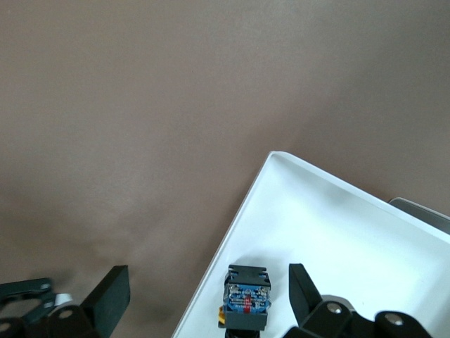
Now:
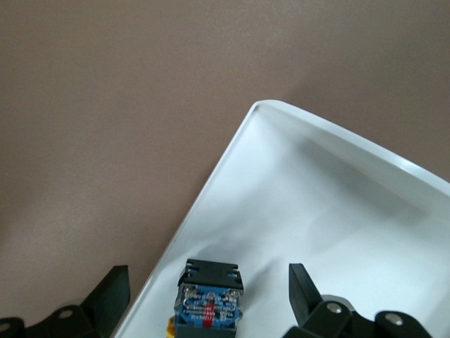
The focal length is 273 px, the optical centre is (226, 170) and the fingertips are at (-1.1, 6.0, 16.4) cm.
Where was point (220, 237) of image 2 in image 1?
[252, 248]
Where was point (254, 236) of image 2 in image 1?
[277, 246]
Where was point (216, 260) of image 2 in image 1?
[250, 265]
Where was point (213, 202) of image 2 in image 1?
[245, 223]
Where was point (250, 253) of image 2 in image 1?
[275, 258]
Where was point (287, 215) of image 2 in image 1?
[301, 230]
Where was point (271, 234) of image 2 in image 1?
[289, 244]
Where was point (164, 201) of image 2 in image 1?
[206, 216]
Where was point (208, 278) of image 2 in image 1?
[245, 279]
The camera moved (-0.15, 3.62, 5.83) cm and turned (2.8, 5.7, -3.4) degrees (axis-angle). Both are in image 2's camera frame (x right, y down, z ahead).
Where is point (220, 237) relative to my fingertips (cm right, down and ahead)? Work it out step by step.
Match in image 1: (252, 248)
Lens distortion: small
Without the rotation = (252, 248) rotated by (-2.8, -5.7, 3.4) degrees = (220, 263)
Disparity in y = 263 - 237 = 26 px
Pixels from centre = 263 - 170 = 93 px
Depth = (focal length * move down - pixels from centre * move ahead) / disparity = (273 * 3.62 - 93 * 5.83) / 26 = (988.26 - 542.19) / 26 = 446.07 / 26 = 17.2 cm
Right of the camera = (x - centre x) * depth / focal length = (220 - 226) * 17.2 / 273 = -0.4 cm
Down from the camera = (y - centre y) * depth / focal length = (237 - 170) * 17.2 / 273 = 4.2 cm
From the fingertips = (right, down, depth) - fingertips = (-0.4, 4.2, 17.2) - (-1.1, 6.0, 16.4) = (0.7, -1.8, 0.8) cm
Would closing now pinch that exact spot? maybe
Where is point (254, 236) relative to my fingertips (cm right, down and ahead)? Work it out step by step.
Match in image 1: (277, 246)
Lens distortion: small
Without the rotation = (277, 246) rotated by (-2.8, -5.7, 3.4) degrees = (245, 262)
Disparity in y = 262 - 236 = 26 px
Pixels from centre = 262 - 170 = 92 px
Depth = (focal length * move down - pixels from centre * move ahead) / disparity = (273 * 3.62 - 92 * 5.83) / 26 = (988.26 - 536.36) / 26 = 451.9 / 26 = 17.4 cm
Right of the camera = (x - centre x) * depth / focal length = (254 - 226) * 17.4 / 273 = 1.8 cm
Down from the camera = (y - centre y) * depth / focal length = (236 - 170) * 17.4 / 273 = 4.2 cm
From the fingertips = (right, down, depth) - fingertips = (1.8, 4.2, 17.4) - (-1.1, 6.0, 16.4) = (2.9, -1.8, 1.0) cm
Would closing now pinch that exact spot? maybe
